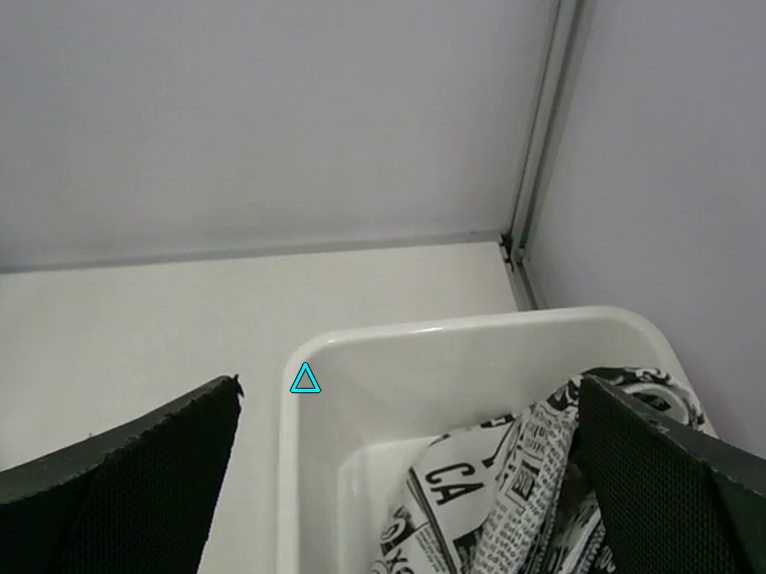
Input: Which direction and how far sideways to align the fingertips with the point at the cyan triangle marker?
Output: Left: 7.5 cm
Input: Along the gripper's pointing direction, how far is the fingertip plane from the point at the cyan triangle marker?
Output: 13.6 cm
